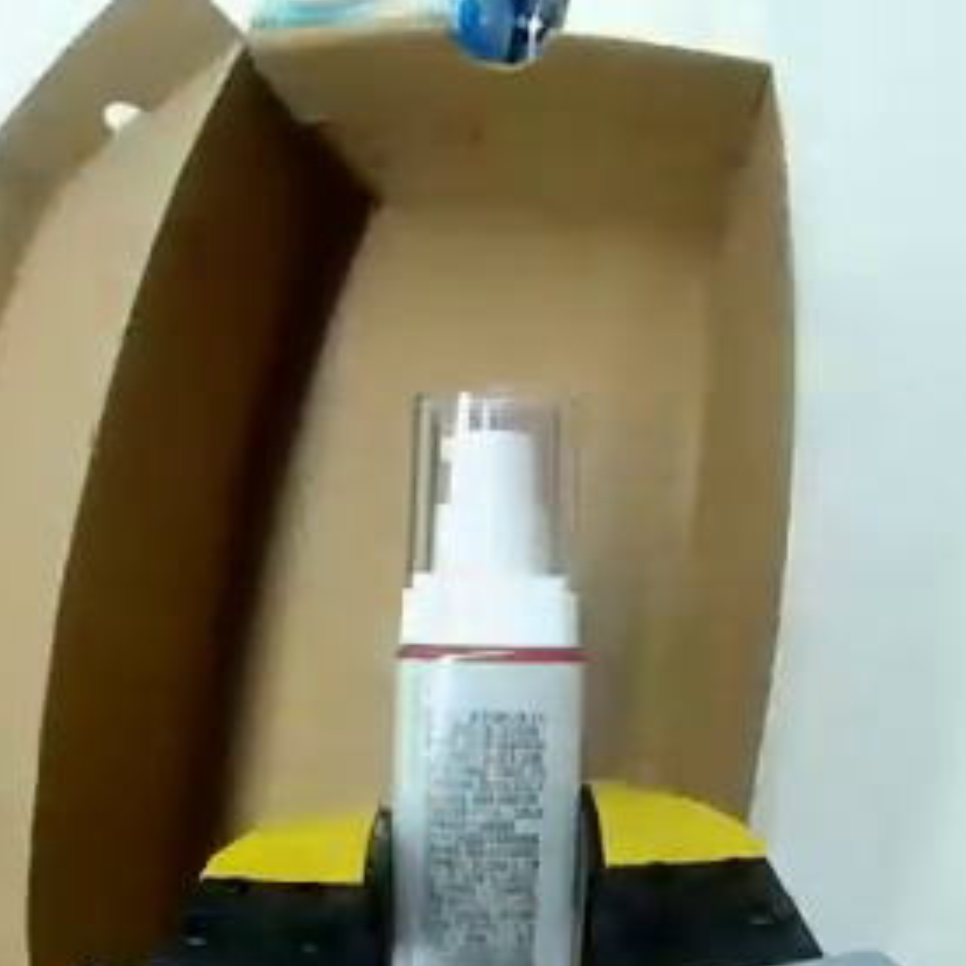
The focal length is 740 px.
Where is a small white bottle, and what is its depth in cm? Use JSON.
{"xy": [488, 740], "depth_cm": 10.3}
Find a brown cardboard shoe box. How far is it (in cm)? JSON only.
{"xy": [117, 593], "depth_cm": 17.0}
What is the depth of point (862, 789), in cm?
20.5
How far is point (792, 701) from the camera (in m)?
0.214
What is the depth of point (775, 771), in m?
0.210
